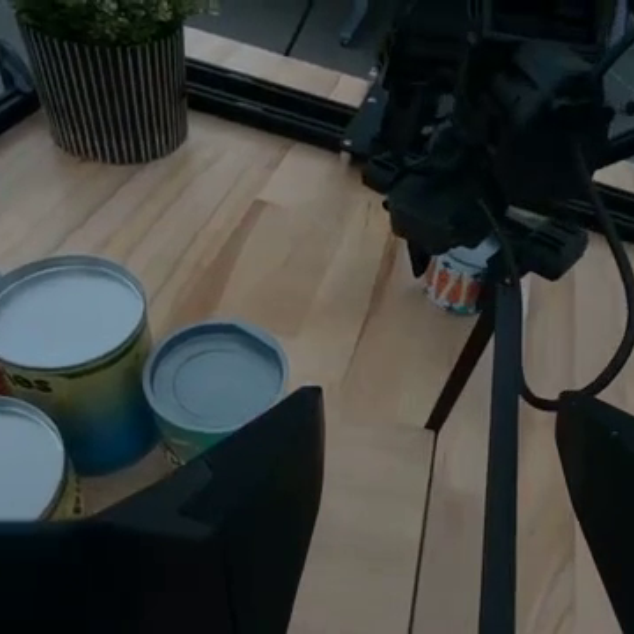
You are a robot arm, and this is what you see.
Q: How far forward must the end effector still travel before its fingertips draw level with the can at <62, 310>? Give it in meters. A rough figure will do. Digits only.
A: 0.15
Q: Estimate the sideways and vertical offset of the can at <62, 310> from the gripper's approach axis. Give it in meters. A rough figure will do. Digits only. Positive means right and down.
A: (-0.16, 0.03)
